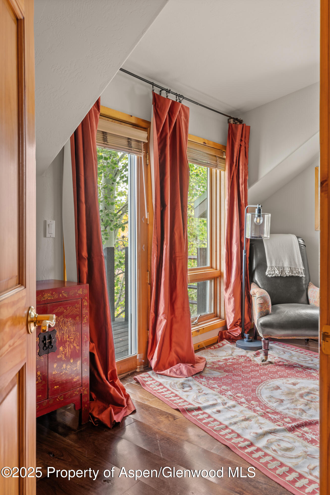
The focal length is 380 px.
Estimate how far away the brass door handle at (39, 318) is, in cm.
105.5
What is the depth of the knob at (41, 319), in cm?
105.5
